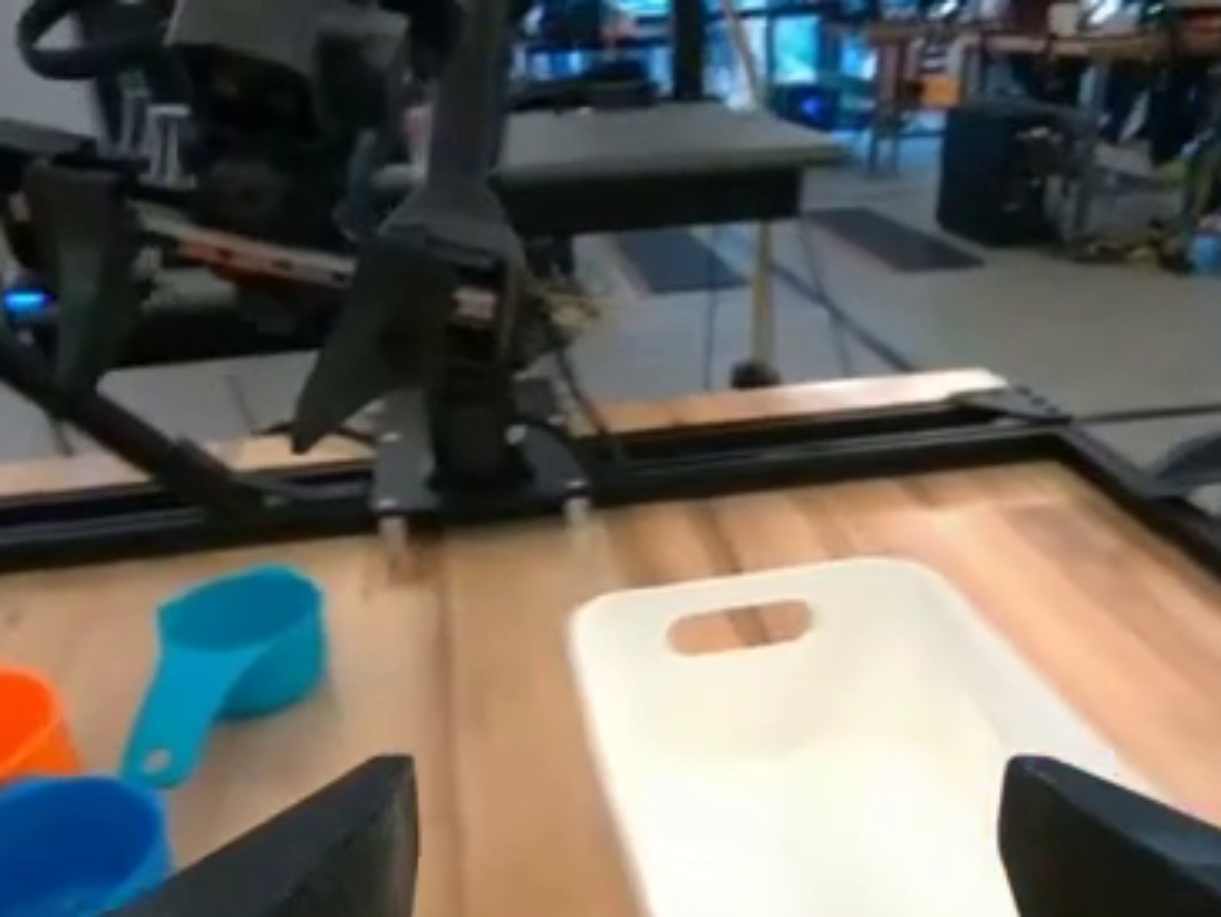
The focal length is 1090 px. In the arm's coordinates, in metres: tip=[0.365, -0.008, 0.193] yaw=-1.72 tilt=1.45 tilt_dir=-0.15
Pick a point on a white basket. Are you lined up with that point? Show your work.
White basket: at (801, 758)
Going straight down, the gripper lands: below the image
Error right in the image: about 0.052 m
Error up in the image: about 0.275 m
Image right, in the arm's axes = (cos(yaw), sin(yaw)) = (cos(-1.72), sin(-1.72)) = (-0.149, -0.989)
Image up, in the arm's axes = (-sin(yaw), cos(yaw)) = (0.989, -0.149)
Move = error right * image right + error up * image up = 0.052 * (-0.149, -0.989) + 0.275 * (0.989, -0.149) = (0.264, -0.092) m
Goal = tip + move = (0.365, -0.008) + (0.264, -0.092) = (0.629, -0.100) m
Distance to move = sqrt(0.264^2 + (-0.092)^2) = 0.280 m
Lined up (within 0.02 m)? 0.280 >= 0.02, so no
